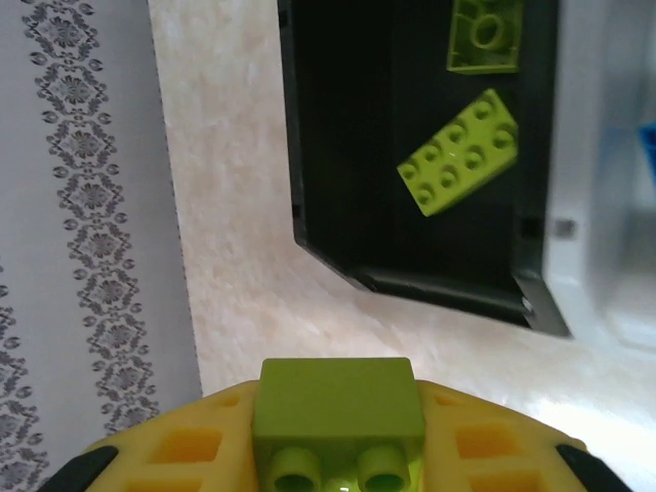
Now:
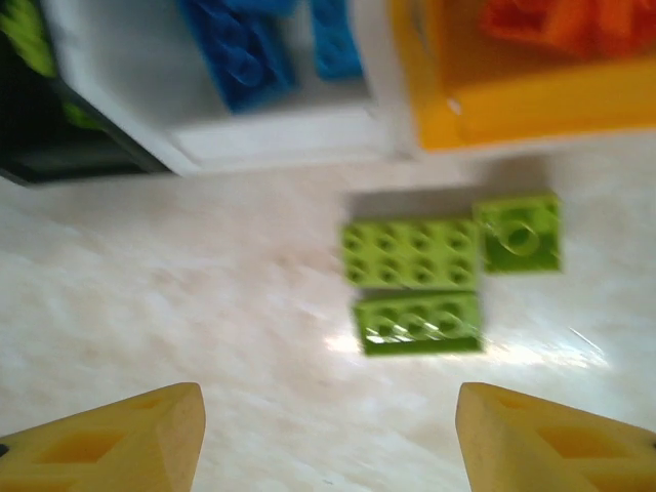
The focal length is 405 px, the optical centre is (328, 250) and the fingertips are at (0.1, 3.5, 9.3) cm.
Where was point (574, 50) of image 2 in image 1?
out of view
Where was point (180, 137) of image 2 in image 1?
[623, 325]
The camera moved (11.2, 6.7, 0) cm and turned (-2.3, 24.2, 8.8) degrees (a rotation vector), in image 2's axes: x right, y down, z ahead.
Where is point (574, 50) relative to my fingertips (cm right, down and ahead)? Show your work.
Same point in image 1: out of view, so can't triangulate
Estimated depth ≈ 13.5 cm
Right of the camera ≈ 8.3 cm
Down from the camera ≈ -6.8 cm
Offset = (right, down, depth) - fingertips = (8.3, -6.8, 13.5) - (0.1, 3.5, 9.3) = (8.2, -10.3, 4.2) cm
Would closing now pinch that exact spot? no
